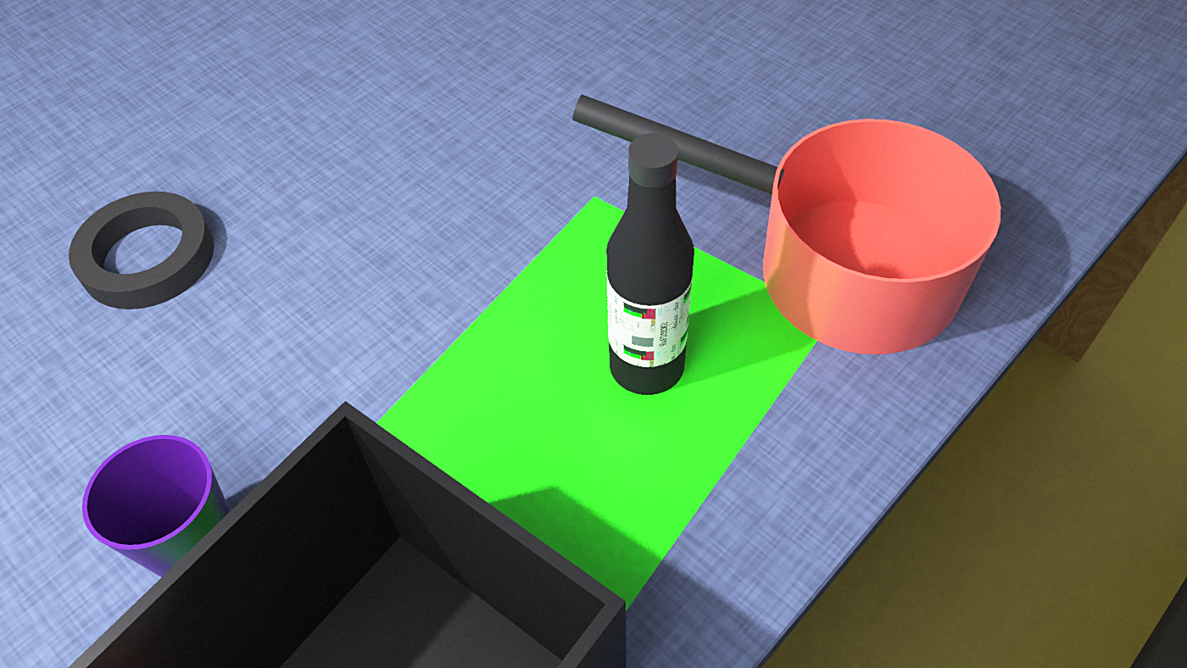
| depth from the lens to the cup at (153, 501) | 0.675 m |
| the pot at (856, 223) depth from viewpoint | 0.853 m |
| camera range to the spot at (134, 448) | 0.639 m |
